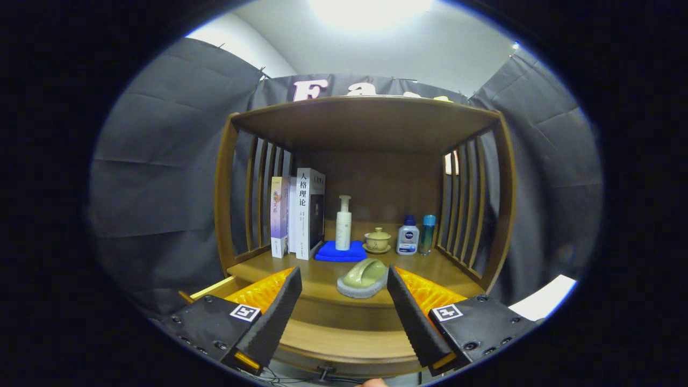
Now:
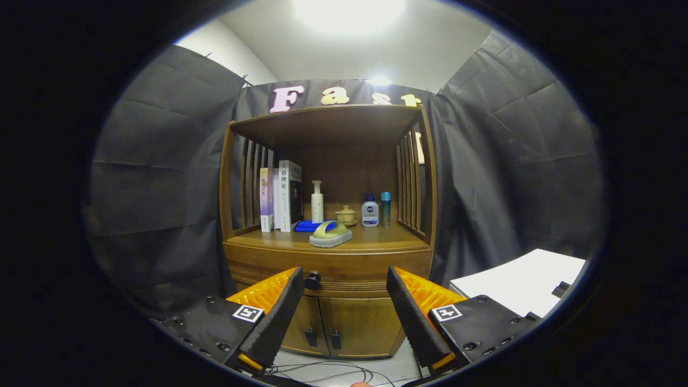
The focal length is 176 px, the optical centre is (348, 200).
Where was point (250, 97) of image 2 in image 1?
[268, 90]
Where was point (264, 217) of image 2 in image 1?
[276, 240]
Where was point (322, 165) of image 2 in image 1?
[351, 176]
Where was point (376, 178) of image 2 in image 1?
[416, 196]
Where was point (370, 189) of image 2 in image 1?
[409, 209]
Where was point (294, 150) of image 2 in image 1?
[318, 154]
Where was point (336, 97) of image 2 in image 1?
[363, 94]
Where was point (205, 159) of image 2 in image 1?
[213, 157]
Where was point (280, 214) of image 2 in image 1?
[296, 237]
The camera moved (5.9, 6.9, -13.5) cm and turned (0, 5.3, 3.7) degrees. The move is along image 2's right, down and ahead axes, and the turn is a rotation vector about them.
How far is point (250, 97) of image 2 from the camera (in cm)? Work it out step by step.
In image 1: (268, 90)
Lens distortion: too large to triangulate
Depth ~ 111.8 cm
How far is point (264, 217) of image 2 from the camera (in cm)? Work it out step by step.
In image 1: (276, 240)
Lens distortion: too large to triangulate
Depth ~ 53.4 cm
